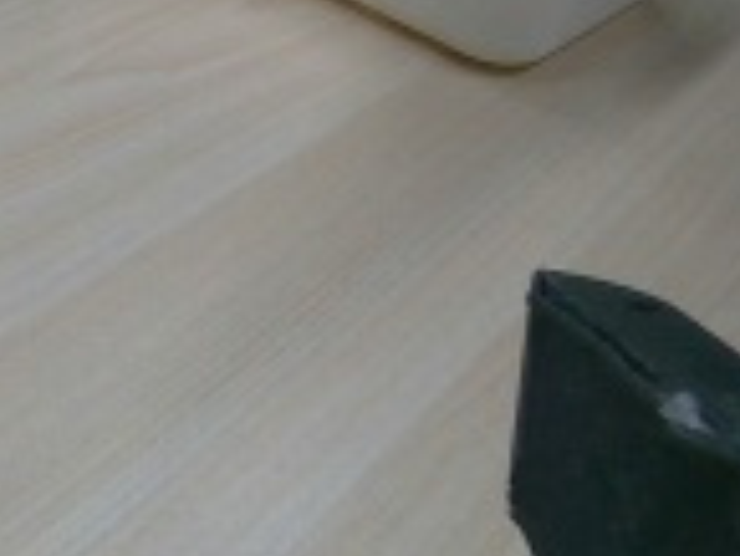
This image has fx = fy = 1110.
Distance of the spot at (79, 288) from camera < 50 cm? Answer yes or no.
yes

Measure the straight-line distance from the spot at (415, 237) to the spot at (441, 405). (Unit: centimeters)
6.4 cm

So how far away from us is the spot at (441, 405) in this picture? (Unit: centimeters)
26.4 cm

